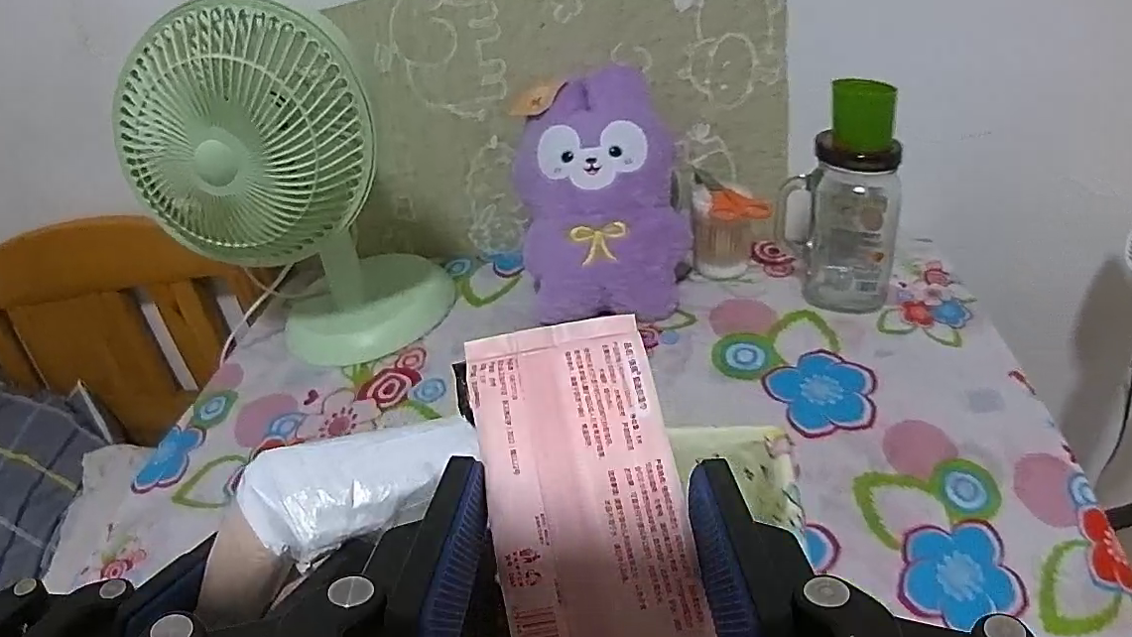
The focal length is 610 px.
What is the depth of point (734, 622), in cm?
8.0
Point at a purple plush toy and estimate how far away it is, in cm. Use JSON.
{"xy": [605, 239], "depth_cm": 47.8}
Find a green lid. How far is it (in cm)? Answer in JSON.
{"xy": [865, 105], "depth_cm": 39.8}
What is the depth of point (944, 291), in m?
0.492
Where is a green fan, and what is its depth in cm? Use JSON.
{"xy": [242, 118], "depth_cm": 33.6}
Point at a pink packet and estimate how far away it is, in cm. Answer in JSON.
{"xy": [611, 629], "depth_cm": 10.2}
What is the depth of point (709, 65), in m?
0.519
